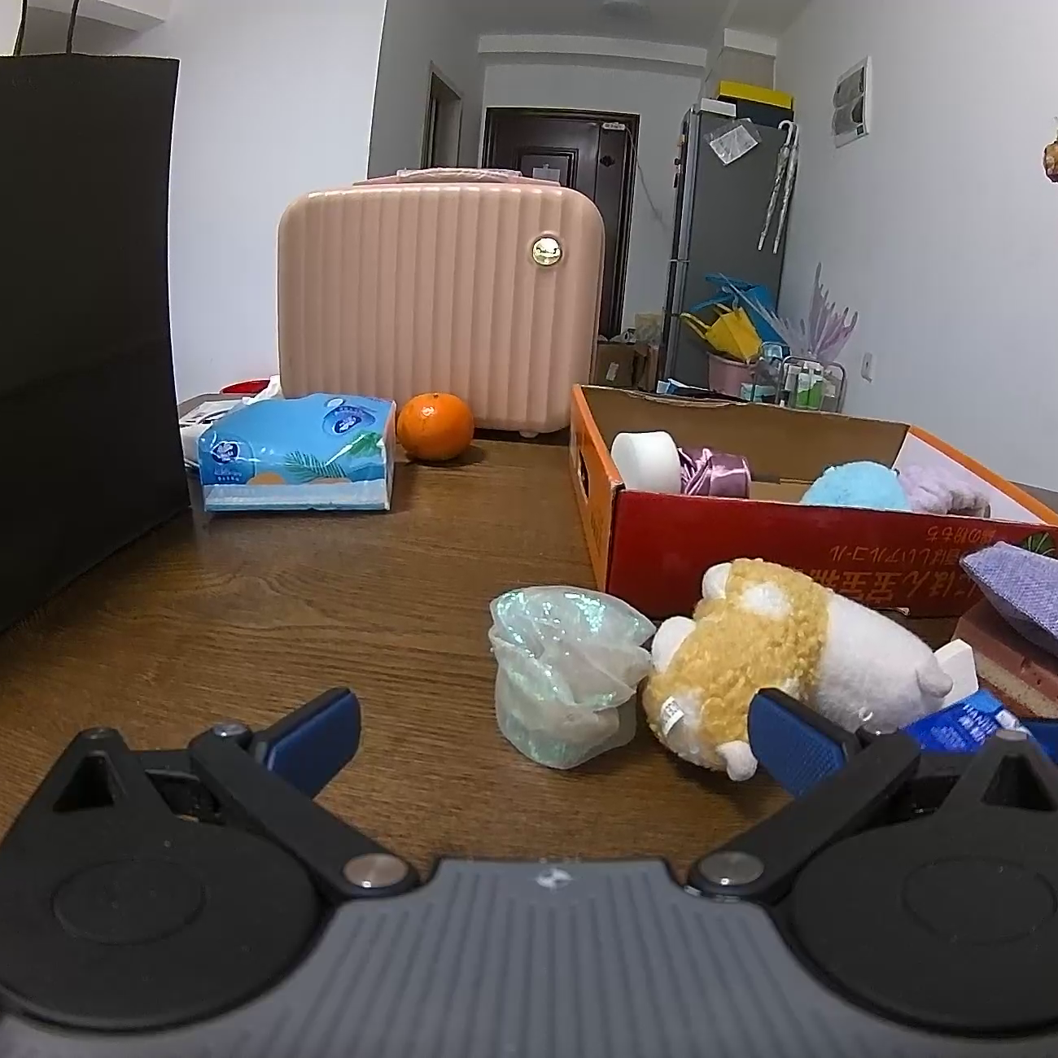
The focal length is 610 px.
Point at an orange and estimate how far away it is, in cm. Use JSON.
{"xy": [435, 424], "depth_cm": 47.4}
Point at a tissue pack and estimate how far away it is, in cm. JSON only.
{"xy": [322, 449], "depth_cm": 37.4}
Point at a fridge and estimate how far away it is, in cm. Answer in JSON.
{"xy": [720, 215], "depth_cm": 263.4}
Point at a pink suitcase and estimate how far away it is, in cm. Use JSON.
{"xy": [458, 281], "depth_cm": 49.1}
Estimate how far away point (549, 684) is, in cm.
20.1
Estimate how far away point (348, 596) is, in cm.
30.8
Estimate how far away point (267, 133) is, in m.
2.139
